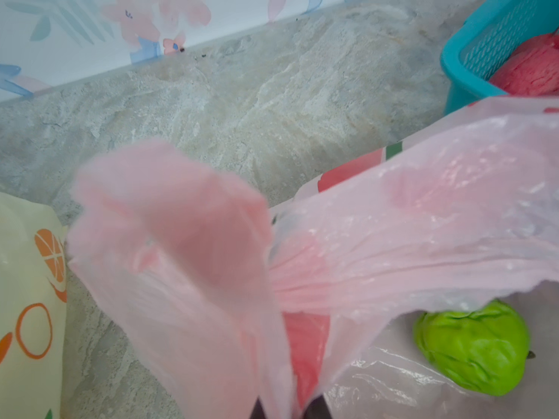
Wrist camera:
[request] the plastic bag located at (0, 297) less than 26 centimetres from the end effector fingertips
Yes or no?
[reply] yes
